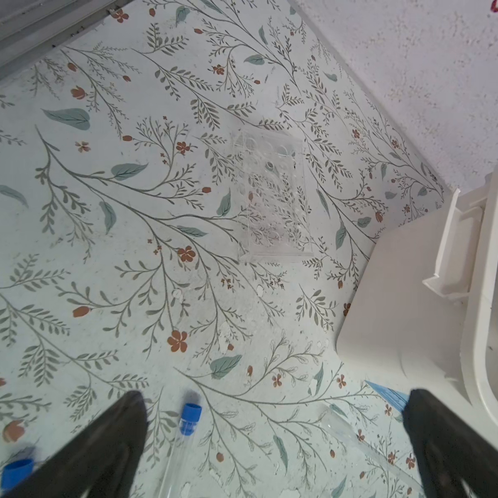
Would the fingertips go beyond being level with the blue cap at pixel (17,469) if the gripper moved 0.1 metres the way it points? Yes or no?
yes
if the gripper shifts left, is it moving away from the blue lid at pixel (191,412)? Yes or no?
no
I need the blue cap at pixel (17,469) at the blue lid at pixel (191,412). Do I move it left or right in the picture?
right
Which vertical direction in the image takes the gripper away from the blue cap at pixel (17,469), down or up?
up
